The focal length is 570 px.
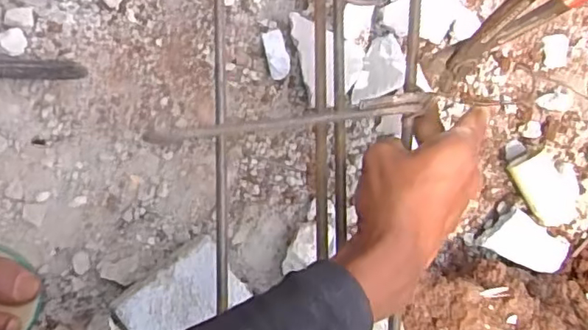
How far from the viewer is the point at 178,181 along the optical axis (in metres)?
0.487

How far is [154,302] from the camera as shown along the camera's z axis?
0.395m

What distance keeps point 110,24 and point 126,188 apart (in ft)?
0.474

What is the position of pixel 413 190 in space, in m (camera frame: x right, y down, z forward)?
(0.069, 0.015, 0.326)

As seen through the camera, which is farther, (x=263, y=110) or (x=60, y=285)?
(x=263, y=110)

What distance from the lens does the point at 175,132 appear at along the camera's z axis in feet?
1.599

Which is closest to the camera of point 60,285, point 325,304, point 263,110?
point 325,304

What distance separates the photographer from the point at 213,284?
41.0 cm

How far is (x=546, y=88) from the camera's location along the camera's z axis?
1.787 feet

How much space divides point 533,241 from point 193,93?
34.4cm

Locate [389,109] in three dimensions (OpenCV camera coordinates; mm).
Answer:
(63, -36, 371)

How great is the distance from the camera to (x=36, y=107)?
0.469m

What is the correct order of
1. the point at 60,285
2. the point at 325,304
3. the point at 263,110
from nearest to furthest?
the point at 325,304
the point at 60,285
the point at 263,110

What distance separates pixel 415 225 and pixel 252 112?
23.1 cm

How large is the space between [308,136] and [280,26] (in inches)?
4.03

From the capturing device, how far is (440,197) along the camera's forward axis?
0.329m

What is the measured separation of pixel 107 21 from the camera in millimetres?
494

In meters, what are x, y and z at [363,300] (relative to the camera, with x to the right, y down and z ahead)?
(0.036, 0.071, 0.296)

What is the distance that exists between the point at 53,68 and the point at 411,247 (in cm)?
32.4

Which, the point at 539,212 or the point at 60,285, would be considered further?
the point at 539,212

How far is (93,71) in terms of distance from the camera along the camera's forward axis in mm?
488

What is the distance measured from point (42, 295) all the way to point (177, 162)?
0.150 meters

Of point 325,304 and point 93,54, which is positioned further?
point 93,54
